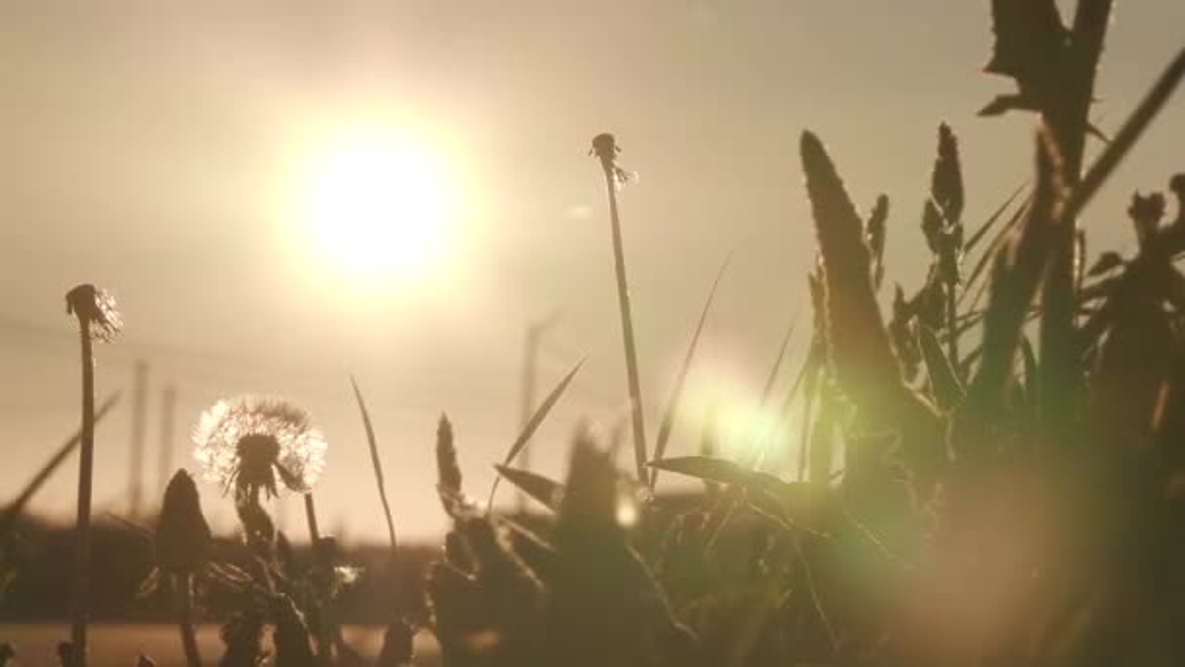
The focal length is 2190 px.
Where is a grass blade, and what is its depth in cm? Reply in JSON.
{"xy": [685, 373], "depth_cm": 71.3}
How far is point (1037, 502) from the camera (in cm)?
45.3
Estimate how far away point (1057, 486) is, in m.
0.453
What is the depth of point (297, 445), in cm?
89.5
